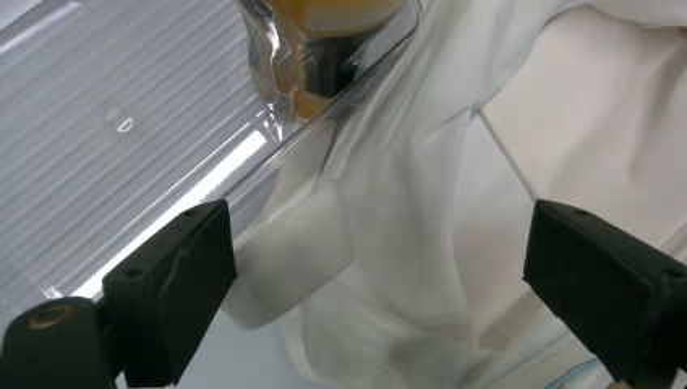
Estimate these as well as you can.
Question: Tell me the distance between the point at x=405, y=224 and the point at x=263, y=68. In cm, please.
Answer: 12.3 cm.

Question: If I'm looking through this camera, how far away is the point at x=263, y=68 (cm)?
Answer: 20.2 cm.

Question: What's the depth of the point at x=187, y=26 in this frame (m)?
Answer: 0.199 m.

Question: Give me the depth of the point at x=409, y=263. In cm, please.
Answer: 15.9 cm.

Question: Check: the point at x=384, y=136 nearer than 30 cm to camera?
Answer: Yep.

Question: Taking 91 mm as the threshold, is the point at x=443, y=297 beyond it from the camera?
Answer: Yep.

